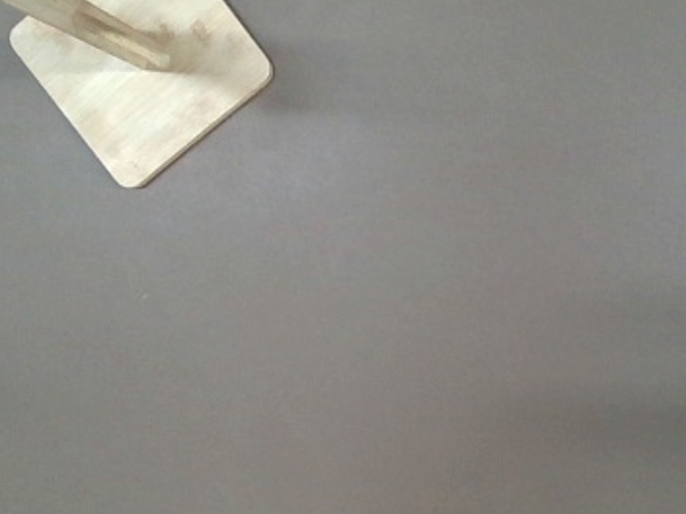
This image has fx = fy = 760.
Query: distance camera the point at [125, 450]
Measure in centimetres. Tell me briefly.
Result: Approximately 67 cm.
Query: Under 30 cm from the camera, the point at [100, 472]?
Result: No.
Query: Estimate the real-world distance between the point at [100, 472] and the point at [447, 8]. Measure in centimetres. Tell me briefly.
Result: approx 50 cm
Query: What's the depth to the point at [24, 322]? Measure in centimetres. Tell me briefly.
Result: Maybe 68 cm.
